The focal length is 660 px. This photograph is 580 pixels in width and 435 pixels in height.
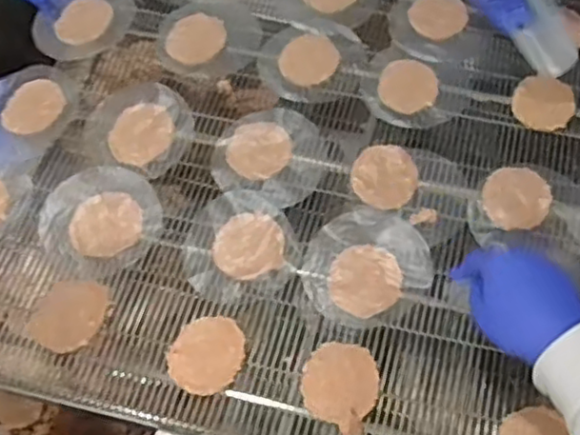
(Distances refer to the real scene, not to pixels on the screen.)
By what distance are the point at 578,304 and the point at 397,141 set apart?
298 mm

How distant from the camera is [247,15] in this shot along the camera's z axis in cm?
82.2

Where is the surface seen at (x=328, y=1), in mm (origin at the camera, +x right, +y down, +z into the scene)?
(48, -267, 821)

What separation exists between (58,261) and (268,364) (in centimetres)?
24.2

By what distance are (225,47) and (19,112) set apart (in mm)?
243

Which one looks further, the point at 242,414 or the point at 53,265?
the point at 53,265

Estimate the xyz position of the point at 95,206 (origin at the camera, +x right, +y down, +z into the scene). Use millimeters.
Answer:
(-200, -11, 710)

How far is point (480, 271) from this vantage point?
0.525 meters

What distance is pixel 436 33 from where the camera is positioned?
78.2 centimetres

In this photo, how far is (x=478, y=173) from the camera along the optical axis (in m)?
0.694

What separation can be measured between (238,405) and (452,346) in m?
0.205

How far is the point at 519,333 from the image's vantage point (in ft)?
1.587

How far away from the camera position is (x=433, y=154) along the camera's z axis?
2.299 ft

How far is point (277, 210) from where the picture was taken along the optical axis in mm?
689

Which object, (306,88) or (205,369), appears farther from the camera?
(306,88)

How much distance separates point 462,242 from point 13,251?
45.5cm

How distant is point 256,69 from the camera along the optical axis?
2.551ft

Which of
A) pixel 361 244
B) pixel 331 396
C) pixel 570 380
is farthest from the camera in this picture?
pixel 361 244

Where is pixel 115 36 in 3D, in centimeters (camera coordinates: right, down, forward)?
(-20.8, -21.8, 82.8)

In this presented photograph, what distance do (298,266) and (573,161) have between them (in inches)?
12.37

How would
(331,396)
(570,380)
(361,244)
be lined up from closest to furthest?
(570,380) < (331,396) < (361,244)

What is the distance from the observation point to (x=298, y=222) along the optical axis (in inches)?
26.69

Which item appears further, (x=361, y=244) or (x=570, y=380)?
(x=361, y=244)
